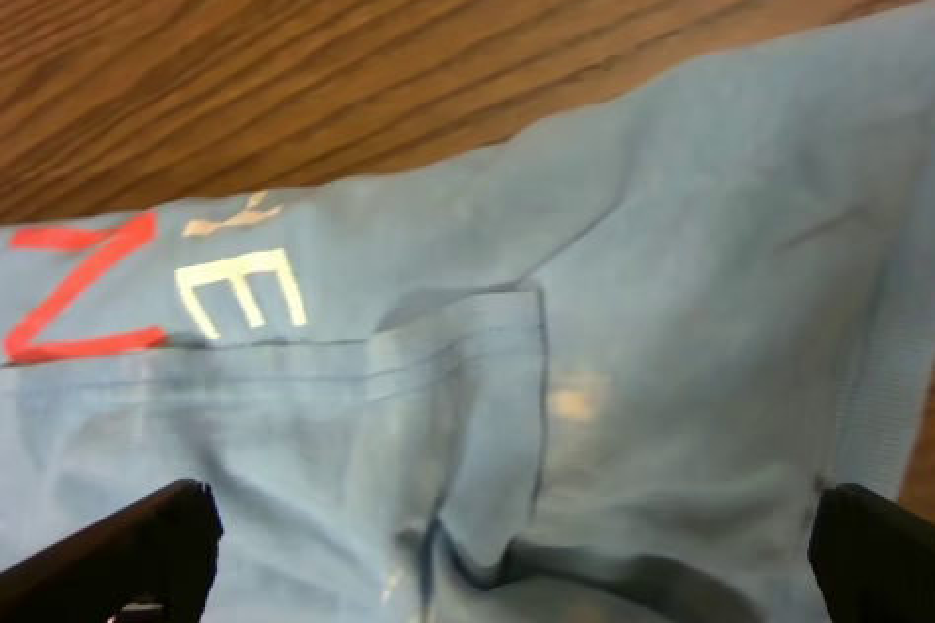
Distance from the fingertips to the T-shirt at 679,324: 7 centimetres.
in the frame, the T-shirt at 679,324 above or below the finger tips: Above.
